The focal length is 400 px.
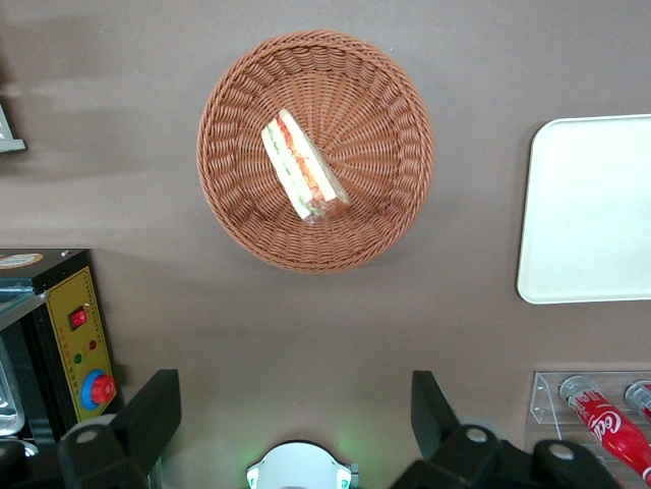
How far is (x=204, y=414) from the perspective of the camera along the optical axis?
0.69 m

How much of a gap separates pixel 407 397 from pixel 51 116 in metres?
0.68

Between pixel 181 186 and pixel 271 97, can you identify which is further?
pixel 181 186

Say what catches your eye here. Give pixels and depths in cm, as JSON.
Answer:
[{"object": "round reddish-brown wicker basket", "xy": [378, 113], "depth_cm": 50.5}, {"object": "cream rectangular tray", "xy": [586, 210], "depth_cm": 55.3}, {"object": "red button", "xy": [78, 318], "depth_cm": 56.1}]

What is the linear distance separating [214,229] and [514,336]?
49.2cm

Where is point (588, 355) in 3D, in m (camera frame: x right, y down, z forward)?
(0.417, 0.168, 0.628)

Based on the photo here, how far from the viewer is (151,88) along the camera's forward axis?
51.5 centimetres

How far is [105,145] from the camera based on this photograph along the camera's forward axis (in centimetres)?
54.0

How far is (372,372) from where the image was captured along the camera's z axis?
648mm

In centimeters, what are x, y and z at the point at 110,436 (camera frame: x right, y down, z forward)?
(-5.8, 5.0, 10.5)

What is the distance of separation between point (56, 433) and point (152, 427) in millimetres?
538

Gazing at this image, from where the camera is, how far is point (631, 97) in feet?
1.66

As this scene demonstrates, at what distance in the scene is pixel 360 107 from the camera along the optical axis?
0.50m

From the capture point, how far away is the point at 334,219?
1.814 ft

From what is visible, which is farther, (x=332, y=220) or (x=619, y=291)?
(x=619, y=291)

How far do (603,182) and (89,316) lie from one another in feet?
2.50

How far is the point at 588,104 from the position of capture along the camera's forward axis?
0.51m

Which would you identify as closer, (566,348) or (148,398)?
(148,398)
